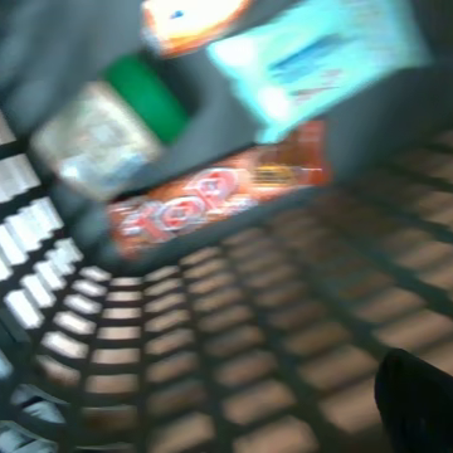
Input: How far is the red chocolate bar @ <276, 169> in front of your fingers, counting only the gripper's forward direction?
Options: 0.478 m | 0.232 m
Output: 0.232 m
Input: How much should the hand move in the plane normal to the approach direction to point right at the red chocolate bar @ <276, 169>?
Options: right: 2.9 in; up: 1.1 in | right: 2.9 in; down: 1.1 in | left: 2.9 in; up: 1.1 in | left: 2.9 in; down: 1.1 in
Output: right: 2.9 in; down: 1.1 in
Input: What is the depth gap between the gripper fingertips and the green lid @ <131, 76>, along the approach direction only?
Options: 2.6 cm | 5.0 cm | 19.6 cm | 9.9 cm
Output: 19.6 cm
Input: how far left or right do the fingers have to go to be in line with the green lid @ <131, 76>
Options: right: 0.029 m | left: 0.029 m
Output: left: 0.029 m
